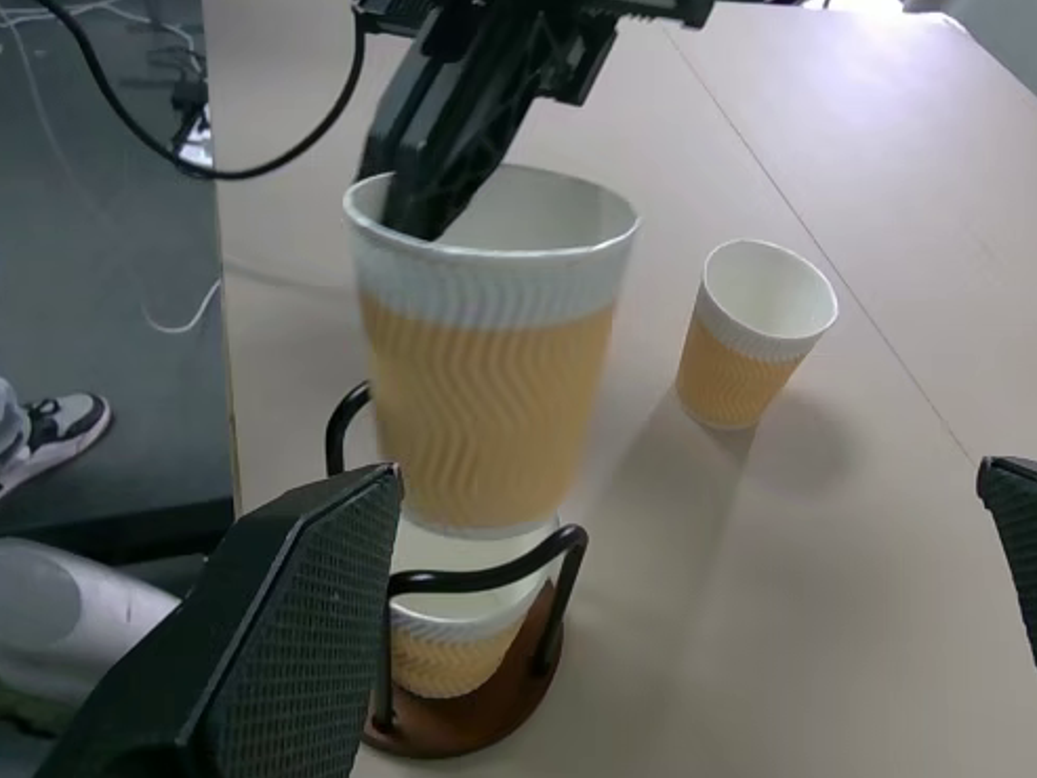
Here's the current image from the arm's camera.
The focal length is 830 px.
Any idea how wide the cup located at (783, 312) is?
61 mm

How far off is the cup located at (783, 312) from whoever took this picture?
449 mm

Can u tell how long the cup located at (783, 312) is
100 mm

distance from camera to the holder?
311 mm

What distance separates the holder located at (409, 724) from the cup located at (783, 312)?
276 mm

